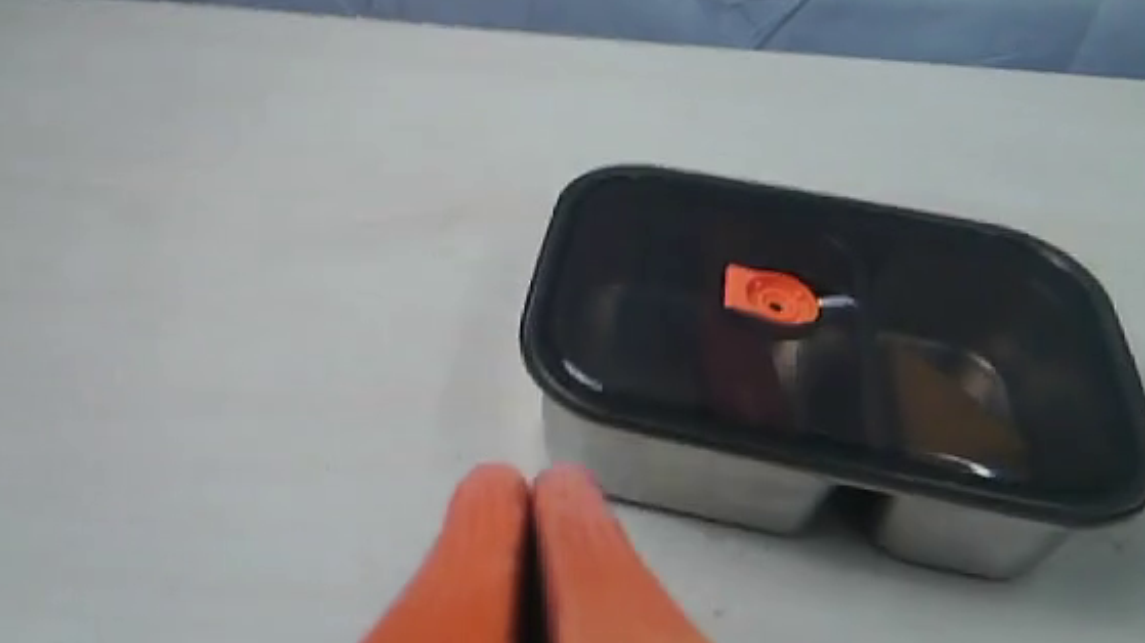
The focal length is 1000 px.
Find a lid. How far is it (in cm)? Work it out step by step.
Pixel: (830, 345)
Edges: (533, 277), (1144, 398)
Size in the image = √((1144 − 533)² + (398 − 277)²) = 623 px
Actual size ≈ 22.2 cm
Distance = focal length × actual size ÷ size in the image = 1000 × 22.2 ÷ 623 = 35.6 cm
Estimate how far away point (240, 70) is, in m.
0.607
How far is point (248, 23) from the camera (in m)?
0.650
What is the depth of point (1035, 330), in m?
0.432
